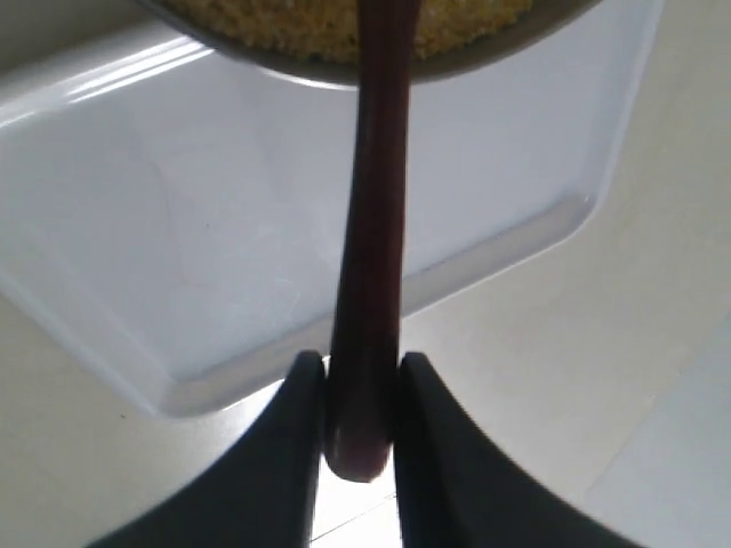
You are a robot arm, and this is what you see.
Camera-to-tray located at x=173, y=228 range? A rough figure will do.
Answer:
204 mm
